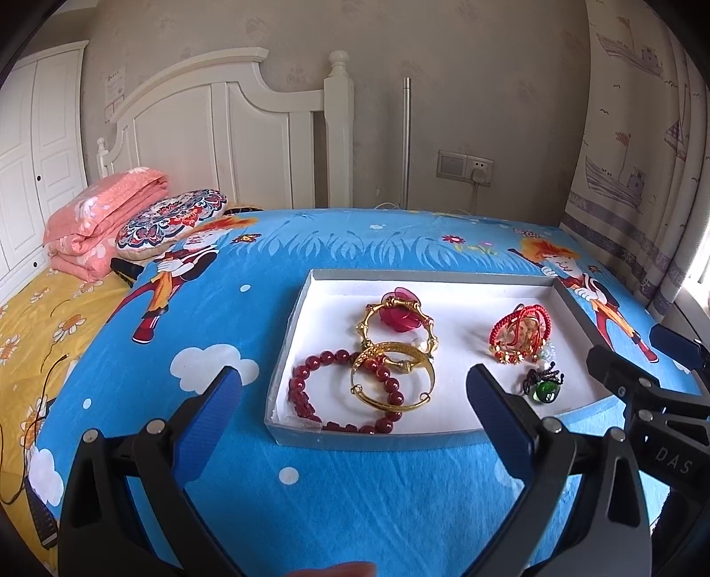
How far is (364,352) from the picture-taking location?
20.1 cm

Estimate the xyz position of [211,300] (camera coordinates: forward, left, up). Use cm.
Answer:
(28.3, 16.2, -0.9)

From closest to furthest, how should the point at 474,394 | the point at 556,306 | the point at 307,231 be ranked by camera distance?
the point at 474,394 < the point at 556,306 < the point at 307,231

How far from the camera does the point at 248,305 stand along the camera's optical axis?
0.276m

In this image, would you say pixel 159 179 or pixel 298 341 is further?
pixel 159 179

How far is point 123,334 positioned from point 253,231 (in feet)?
0.872

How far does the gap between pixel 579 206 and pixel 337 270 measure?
2.044ft

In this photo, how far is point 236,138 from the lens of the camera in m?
0.779

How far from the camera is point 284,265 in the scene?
0.343 m

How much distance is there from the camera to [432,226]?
1.489 feet

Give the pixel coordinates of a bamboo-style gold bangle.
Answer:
[374, 309]

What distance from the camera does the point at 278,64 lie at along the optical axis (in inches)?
25.15

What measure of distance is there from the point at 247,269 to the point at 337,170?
55.1 cm

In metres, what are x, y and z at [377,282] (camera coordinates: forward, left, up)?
(0.276, -0.023, 0.010)

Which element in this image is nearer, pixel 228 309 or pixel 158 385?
pixel 158 385

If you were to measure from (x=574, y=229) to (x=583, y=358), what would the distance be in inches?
18.95

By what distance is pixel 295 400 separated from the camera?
0.176 m

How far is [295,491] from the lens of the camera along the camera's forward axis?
0.130m
